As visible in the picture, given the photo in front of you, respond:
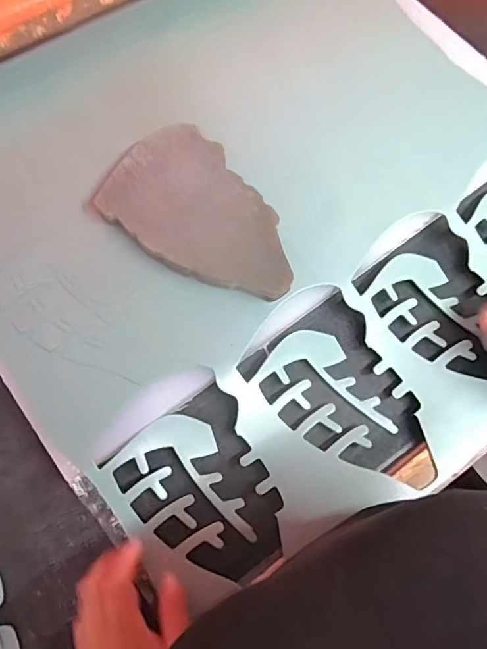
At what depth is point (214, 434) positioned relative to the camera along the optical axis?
0.436 metres

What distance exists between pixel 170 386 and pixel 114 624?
7.05 inches

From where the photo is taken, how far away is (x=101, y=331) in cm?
44.0

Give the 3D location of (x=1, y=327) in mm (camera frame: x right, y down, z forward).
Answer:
(-208, 3, 429)

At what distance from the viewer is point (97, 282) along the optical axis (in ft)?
1.486

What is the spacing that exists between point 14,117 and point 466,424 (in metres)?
0.530

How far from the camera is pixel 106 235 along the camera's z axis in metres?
0.464

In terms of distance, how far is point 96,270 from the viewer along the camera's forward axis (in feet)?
1.492

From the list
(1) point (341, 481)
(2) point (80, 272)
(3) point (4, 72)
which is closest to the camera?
(1) point (341, 481)

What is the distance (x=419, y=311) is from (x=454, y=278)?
0.186ft

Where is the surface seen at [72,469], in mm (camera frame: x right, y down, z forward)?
(-137, 116, 399)

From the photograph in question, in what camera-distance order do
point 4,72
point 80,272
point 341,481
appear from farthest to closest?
point 4,72, point 80,272, point 341,481

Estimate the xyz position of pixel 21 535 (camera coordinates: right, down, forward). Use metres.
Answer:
(-0.180, 0.171, 0.405)

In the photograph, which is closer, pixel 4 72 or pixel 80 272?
pixel 80 272

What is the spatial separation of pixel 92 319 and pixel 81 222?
9.6 cm

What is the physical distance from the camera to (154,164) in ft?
1.517

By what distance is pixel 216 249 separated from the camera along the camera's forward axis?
0.434 metres

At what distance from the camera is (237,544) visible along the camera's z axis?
0.401 metres

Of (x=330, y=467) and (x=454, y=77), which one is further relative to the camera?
(x=454, y=77)

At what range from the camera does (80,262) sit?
1.496ft

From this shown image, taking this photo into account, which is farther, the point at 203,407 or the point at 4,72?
the point at 4,72

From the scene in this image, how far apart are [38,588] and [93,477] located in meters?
0.092

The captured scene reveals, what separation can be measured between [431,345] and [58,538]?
361 millimetres
